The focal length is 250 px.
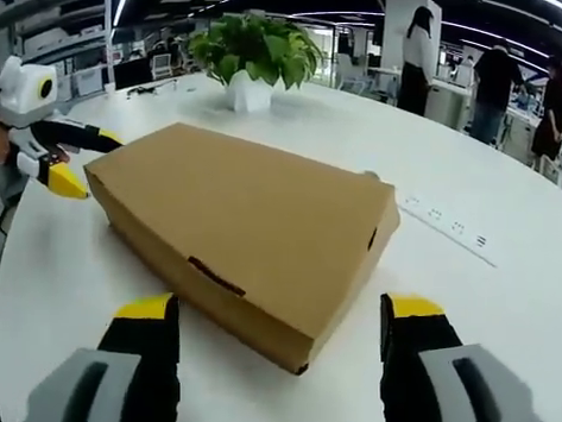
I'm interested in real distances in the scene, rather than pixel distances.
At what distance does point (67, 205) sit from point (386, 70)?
11.931 ft

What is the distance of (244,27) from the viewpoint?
487mm

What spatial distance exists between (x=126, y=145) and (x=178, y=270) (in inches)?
7.85

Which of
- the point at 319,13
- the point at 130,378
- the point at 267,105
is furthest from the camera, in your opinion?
the point at 319,13

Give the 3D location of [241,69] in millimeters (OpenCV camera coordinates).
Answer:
(-100, -358, 560)

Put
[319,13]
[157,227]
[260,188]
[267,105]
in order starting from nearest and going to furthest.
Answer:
[157,227], [260,188], [267,105], [319,13]

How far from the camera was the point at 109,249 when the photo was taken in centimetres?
24.8

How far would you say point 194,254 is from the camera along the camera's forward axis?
13.7cm

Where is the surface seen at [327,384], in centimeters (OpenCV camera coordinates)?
(3.5, 13.1, 15.3)

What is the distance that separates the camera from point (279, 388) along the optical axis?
15.1 cm

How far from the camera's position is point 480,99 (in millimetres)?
1676

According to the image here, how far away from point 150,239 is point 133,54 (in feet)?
21.979

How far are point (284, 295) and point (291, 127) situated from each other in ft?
1.693

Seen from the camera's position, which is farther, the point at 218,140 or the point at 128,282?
the point at 218,140

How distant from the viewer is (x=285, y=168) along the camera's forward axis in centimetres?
21.8

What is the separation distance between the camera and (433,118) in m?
2.369

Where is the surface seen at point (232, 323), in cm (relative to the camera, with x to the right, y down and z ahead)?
(-3.3, 7.9, 16.0)

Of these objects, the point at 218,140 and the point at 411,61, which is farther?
the point at 411,61

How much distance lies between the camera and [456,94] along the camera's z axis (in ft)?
7.087

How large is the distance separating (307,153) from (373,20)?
604.8cm

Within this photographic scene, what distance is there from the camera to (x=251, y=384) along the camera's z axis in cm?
15.3

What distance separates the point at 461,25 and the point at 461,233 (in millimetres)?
6564

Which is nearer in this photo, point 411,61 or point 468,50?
point 411,61
